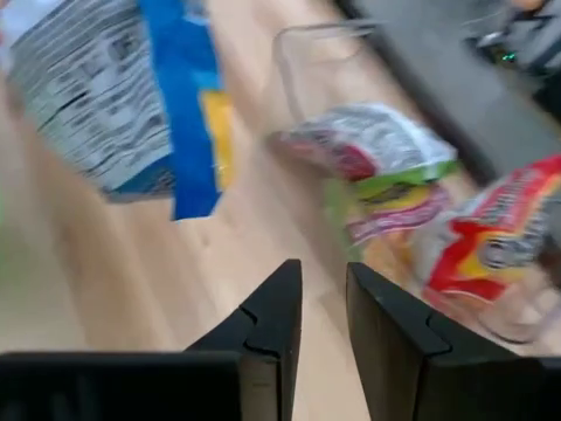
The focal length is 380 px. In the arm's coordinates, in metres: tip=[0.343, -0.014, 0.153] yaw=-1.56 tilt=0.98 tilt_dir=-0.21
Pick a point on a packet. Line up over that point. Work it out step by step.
Packet: pixel (106, 62)
Going straight down, the gripper lands at: (225, 381)
Error right in the image ≈ -0.072 m
Error up in the image ≈ 0.056 m
Image right, in the arm's axes = (cos(yaw), sin(yaw)) = (cos(-1.56), sin(-1.56)) = (0.011, -1.000)
Image up, in the arm's axes = (-sin(yaw), cos(yaw)) = (1.000, 0.011)
Move = error right × image right + error up × image up = -0.072 × (0.011, -1.000) + 0.056 × (1.000, 0.011) = (0.055, 0.073) m
New position = tip + move = (0.343, -0.014) + (0.055, 0.073) = (0.398, 0.059) m
Length of the move = √(0.055² + 0.073²) = 0.091 m
Already lined up (within 0.02 m)? 0.091 ≥ 0.02, so no
